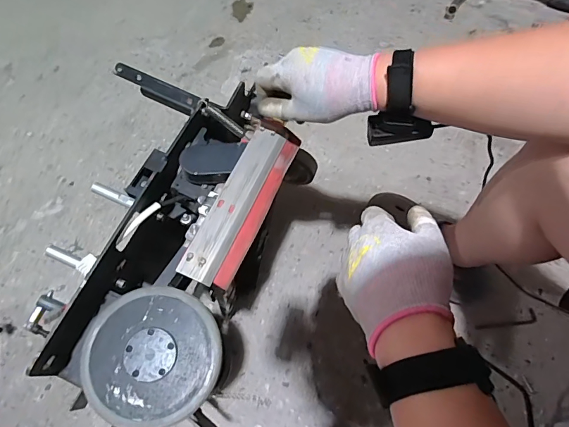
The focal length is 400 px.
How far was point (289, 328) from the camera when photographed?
31.46 inches

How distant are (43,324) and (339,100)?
0.524 metres

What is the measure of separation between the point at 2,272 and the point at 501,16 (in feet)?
5.090

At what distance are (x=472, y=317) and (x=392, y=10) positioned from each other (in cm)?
96.8

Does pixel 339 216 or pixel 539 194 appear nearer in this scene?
pixel 539 194

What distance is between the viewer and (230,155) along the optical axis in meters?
0.499

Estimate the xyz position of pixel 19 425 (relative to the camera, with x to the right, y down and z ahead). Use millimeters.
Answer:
(-494, 394, 738)

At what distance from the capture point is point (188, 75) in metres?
1.136

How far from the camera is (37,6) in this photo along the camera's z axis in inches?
49.59

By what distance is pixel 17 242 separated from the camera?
35.41 inches

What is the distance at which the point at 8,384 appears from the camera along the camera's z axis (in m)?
0.764

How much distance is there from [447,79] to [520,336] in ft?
2.045

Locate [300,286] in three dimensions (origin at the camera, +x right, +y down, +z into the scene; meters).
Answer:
(0.034, 0.157, 0.852)

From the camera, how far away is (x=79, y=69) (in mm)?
1181

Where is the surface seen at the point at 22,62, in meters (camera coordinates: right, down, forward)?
(-0.781, -0.450, 1.179)

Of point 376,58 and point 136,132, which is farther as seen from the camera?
point 136,132

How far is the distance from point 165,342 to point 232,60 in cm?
95.4

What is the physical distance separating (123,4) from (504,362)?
4.742 feet

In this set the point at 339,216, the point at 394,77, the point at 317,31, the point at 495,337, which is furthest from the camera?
the point at 317,31

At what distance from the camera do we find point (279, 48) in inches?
46.83

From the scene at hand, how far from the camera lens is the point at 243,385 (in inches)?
29.89

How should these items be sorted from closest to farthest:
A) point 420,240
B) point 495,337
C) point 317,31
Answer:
1. point 420,240
2. point 495,337
3. point 317,31
